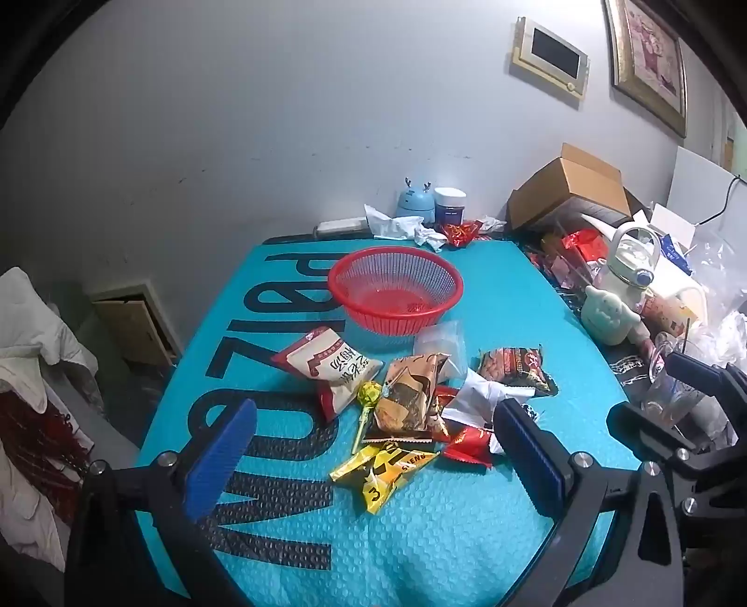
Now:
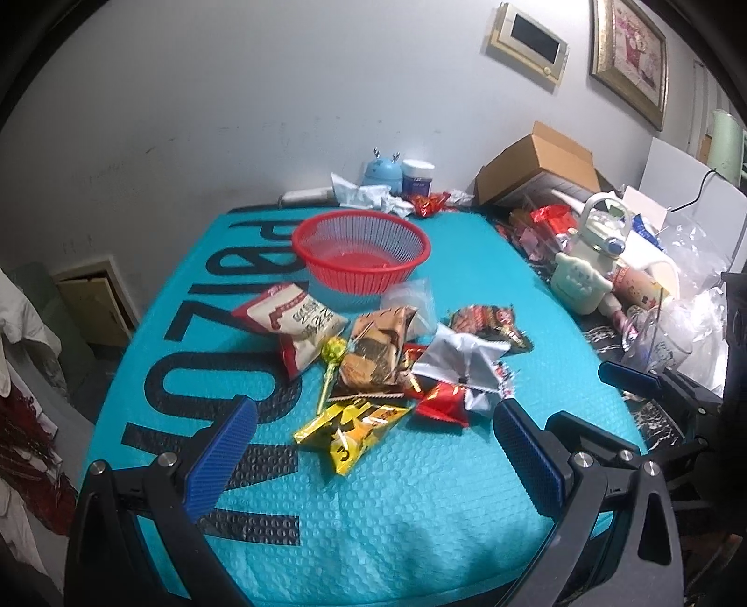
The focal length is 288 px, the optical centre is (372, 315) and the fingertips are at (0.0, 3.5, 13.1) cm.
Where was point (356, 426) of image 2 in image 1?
[388, 469]
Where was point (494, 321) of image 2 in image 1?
[521, 365]
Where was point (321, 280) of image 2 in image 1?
[357, 321]
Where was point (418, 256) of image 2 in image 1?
[451, 298]
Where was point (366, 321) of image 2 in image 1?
[400, 366]
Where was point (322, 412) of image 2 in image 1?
[357, 452]
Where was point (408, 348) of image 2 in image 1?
[438, 392]
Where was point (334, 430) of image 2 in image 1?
[367, 473]
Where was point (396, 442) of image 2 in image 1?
[423, 481]
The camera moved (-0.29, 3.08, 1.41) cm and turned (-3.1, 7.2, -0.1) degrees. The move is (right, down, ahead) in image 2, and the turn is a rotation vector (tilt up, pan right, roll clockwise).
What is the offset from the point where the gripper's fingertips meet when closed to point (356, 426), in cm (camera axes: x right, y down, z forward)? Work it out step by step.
In image 1: (388, 469)
Lens distortion: too large to triangulate
Depth by eye ≈ 19.3 cm
Right of the camera ≈ -1.1 cm
Down from the camera ≈ 7.8 cm
Offset = (right, down, depth) − fingertips = (-1.1, 7.8, 19.3) − (0.0, 3.5, 13.1) = (-1.1, 4.3, 6.2) cm
Between the fingers? no
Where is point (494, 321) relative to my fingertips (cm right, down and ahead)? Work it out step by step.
In image 1: (521, 365)
Lens distortion: too large to triangulate
Depth by eye ≈ 26.7 cm
Right of the camera ≈ 12.1 cm
Down from the camera ≈ 0.6 cm
Offset = (right, down, depth) − fingertips = (12.1, 0.6, 26.7) − (0.0, 3.5, 13.1) = (12.1, -2.9, 13.6) cm
Between the fingers? no
